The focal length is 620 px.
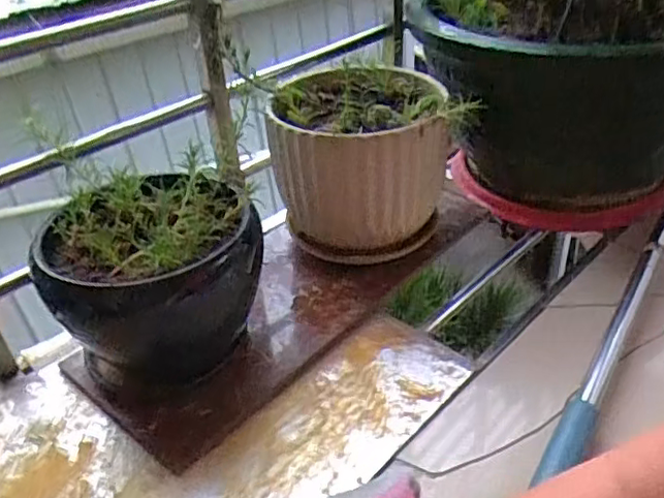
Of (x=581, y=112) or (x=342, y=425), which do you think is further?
(x=581, y=112)

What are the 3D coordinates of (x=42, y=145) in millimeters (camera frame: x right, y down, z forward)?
(-262, -94, 579)

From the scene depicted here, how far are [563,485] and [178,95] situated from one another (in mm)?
512

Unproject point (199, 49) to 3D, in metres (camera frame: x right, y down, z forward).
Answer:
(-0.133, -0.201, 0.635)

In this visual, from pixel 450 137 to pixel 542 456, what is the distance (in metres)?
0.335

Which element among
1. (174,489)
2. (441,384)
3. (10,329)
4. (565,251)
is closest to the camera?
(174,489)

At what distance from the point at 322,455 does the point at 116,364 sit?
0.199 m

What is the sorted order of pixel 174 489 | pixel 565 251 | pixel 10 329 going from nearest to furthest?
pixel 174 489, pixel 10 329, pixel 565 251

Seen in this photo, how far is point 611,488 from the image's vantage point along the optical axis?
0.287 m

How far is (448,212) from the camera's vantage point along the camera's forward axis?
819 millimetres

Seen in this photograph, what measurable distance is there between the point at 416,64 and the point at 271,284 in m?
0.339

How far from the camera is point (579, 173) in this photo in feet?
2.516

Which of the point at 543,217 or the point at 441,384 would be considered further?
the point at 543,217

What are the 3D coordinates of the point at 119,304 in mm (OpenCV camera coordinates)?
(-174, 45, 520)

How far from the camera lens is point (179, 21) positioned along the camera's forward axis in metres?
0.590

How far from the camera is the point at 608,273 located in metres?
0.737

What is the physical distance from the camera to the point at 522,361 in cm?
69.7

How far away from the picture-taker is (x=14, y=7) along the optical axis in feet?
8.295

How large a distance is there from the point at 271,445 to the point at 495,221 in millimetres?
451

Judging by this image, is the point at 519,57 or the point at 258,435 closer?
the point at 258,435

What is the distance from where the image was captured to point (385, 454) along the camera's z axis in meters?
0.546

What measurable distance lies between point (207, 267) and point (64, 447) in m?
0.219

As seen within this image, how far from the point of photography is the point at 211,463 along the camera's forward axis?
55.5cm
